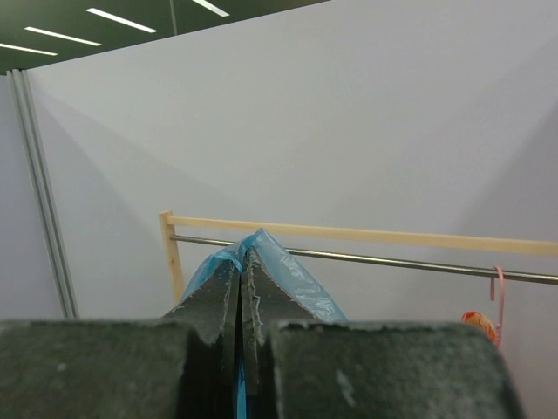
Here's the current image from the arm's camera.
- Estimate the camera's range to the spot at (286,65).
- I'd say 69.5cm.
- Along the viewing direction, how far away is the spot at (272,118)?
- I'd estimate 72.7cm.
- Depth estimate for the spot at (526,72), please.
- Roughly 59.8cm.
- Note to self: check how much farther the spot at (76,259) is from the camera than the spot at (391,23).
- My estimate is 33.1cm.
- What's the camera's distance to the spot at (22,243)?
- Roughly 88.0cm from the viewpoint.
- The spot at (38,168) is how far from the camera?
- The camera is 90.8cm from the spot at (38,168).
- What is the direct line distance between the spot at (22,243) and the spot at (526,72)?
- Just about 108.7cm.
